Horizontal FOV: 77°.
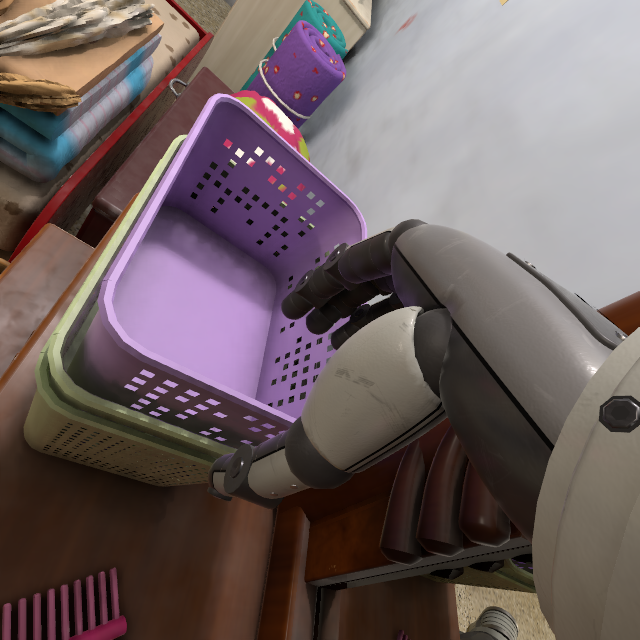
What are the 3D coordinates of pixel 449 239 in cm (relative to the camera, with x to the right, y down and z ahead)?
(3.0, -1.9, 9.5)

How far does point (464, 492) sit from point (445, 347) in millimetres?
294

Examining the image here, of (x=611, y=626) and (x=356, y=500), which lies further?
(x=356, y=500)

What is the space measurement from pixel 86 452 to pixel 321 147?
1.371 meters

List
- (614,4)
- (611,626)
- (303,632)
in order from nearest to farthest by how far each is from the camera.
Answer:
1. (611,626)
2. (303,632)
3. (614,4)

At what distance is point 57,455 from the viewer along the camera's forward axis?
0.361 metres

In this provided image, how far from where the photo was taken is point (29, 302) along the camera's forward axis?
543 millimetres

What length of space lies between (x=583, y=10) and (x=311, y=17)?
1.140 meters

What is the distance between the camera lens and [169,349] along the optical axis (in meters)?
0.358

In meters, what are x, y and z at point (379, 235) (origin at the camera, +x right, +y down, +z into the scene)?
(0.019, -0.027, 0.127)

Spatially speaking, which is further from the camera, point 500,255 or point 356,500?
point 356,500

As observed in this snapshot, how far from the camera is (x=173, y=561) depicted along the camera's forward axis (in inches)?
15.61

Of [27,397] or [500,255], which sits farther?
[27,397]

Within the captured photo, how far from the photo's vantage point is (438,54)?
1080 mm

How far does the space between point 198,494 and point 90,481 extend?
0.366 feet

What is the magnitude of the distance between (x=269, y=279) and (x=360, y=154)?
0.783 meters

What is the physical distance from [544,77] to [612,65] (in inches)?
4.76

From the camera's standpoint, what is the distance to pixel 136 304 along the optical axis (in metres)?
0.355

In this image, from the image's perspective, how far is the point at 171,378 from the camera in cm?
21.8

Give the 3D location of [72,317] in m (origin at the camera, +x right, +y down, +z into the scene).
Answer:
(-0.146, -0.001, 0.237)

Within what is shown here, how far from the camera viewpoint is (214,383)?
0.215 m

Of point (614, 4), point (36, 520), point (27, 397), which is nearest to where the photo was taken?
point (36, 520)

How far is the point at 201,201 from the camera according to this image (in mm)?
434
